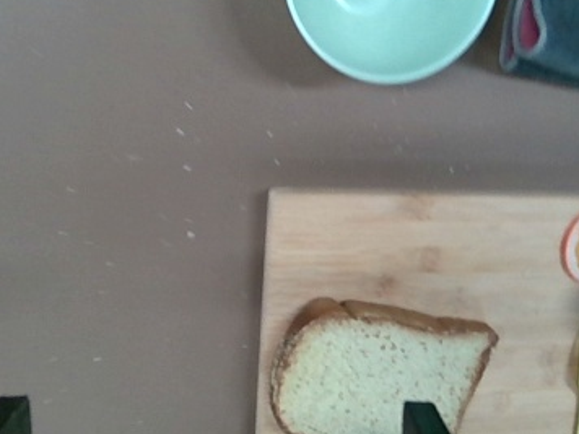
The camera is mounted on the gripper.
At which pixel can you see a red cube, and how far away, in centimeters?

I can't spot any red cube.

How far from the camera would you say the spot at column 565, row 421 is in centimeters?

It's about 48.7 cm away.

How far from the camera would you say the board at column 439, row 265 is in centimeters?

43.2 cm, roughly.

